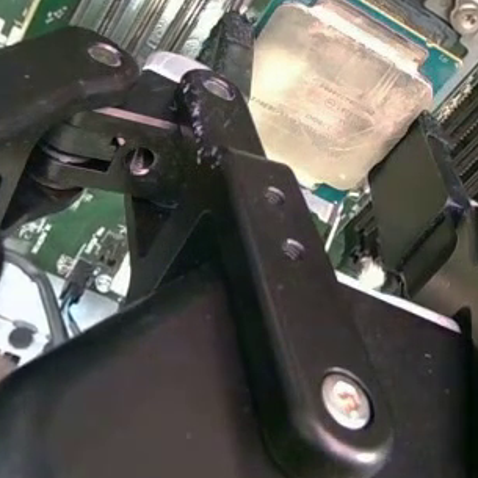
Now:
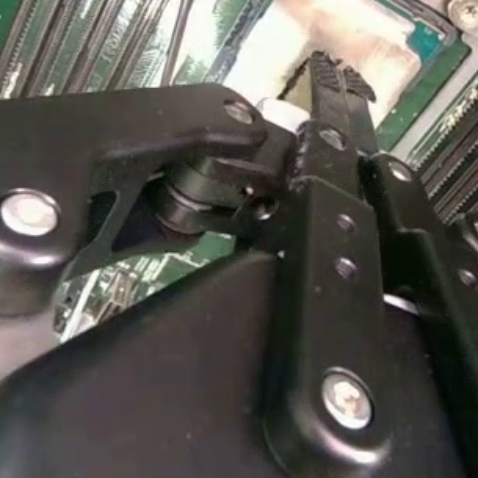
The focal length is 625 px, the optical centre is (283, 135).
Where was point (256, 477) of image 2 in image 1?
on the gripper
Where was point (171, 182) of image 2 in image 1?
moved
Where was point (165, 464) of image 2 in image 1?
on the gripper
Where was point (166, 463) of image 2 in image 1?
on the gripper
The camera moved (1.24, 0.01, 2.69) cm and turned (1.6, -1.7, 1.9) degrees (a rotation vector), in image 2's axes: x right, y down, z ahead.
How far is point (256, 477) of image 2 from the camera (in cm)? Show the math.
Match in image 1: it moves with the camera, so can't triangulate
Estimated depth: about 5.7 cm
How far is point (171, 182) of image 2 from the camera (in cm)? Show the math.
Match in image 1: it moved, so can't triangulate
Estimated depth: about 10.6 cm
